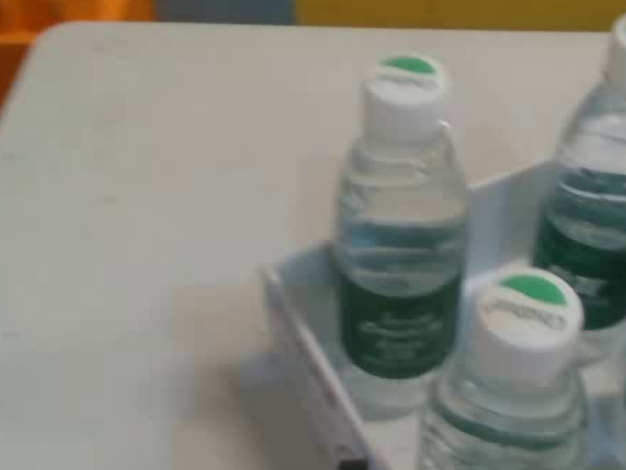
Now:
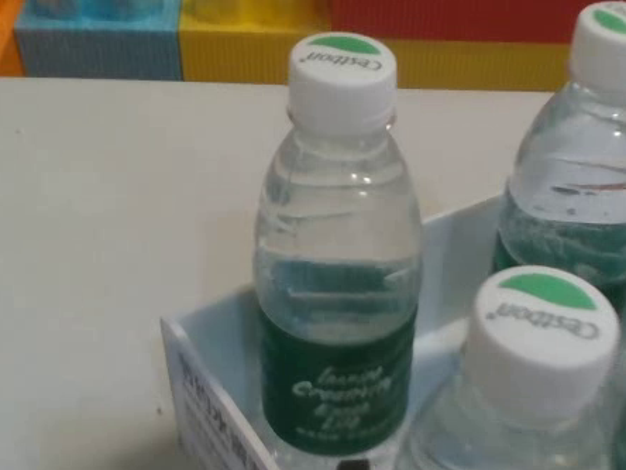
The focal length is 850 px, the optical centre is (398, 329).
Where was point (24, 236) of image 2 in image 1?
[151, 171]
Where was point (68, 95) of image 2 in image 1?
[185, 35]
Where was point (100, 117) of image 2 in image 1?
[213, 58]
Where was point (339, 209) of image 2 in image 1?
[398, 193]
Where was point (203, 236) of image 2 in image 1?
[298, 175]
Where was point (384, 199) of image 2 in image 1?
[435, 184]
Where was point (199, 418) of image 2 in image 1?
[287, 343]
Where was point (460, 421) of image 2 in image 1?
[468, 377]
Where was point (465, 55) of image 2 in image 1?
out of view
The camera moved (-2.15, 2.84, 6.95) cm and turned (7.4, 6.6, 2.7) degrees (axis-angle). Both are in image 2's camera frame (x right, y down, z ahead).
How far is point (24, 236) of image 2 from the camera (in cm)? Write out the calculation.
Match in image 1: (151, 171)
Lens distortion: small
Without the rotation = (151, 171) rotated by (-7.4, -6.6, -2.7) degrees = (40, 293)
Shift in y = 293 - 236 = 57 px
Pixels from centre = 293 - 329 = -36 px
Depth = (focal length * move down - pixels from centre * move ahead) / shift = (850 * 2.84 - (-36) * 6.95) / 57 = (2414 - (-250.2)) / 57 = 2664.2 / 57 = 46.7 cm
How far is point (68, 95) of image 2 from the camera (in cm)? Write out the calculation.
Match in image 1: (185, 35)
Lens distortion: small
Without the rotation = (185, 35) rotated by (-7.4, -6.6, -2.7) degrees = (76, 158)
Shift in y = 158 - 95 = 63 px
Pixels from centre = 158 - 329 = -171 px
Depth = (focal length * move down - pixels from centre * move ahead) / shift = (850 * 2.84 - (-171) * 6.95) / 63 = (2414 - (-1188.45)) / 63 = 3602.45 / 63 = 57.2 cm
